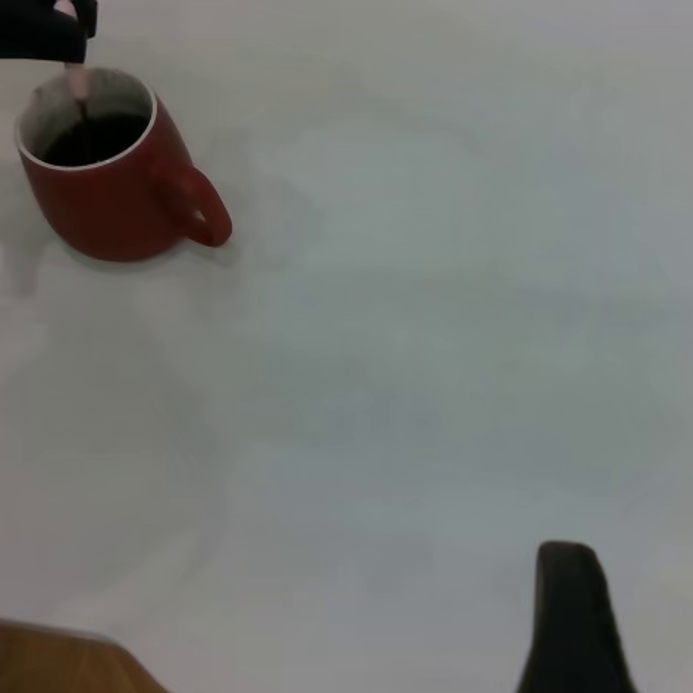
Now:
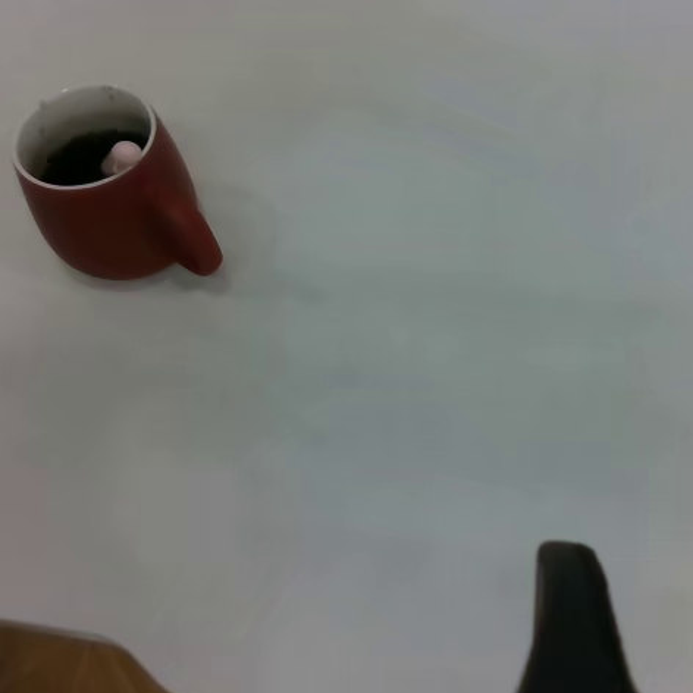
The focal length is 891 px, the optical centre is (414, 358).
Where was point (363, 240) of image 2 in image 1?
[370, 226]
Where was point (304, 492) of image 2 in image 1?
[310, 485]
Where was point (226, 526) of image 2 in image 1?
[230, 519]
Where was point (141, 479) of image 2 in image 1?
[143, 471]
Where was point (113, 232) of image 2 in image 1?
[114, 217]
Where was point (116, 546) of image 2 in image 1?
[117, 540]
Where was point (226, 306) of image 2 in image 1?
[230, 293]
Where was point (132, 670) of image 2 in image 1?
[134, 667]
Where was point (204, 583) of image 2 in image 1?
[207, 578]
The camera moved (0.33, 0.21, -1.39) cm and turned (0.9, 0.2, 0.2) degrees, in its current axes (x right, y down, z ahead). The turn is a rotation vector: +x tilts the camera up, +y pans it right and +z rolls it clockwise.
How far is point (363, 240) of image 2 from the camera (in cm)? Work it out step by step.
Match in image 1: (370, 226)
Lens distortion: small
With the camera's turn undone = (370, 226) rotated by (-0.9, -0.2, -0.2) degrees = (367, 240)
Disparity in x = 367 - 363 = 4 px, too small to triangulate
Estimated depth ~ 59.0 cm
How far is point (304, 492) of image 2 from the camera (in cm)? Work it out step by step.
Match in image 1: (310, 485)
Lens distortion: small
With the camera's turn undone = (310, 485) rotated by (-0.9, -0.2, -0.2) degrees = (307, 500)
Disparity in y = 500 - 492 = 8 px, too small to triangulate
Estimated depth ~ 50.4 cm
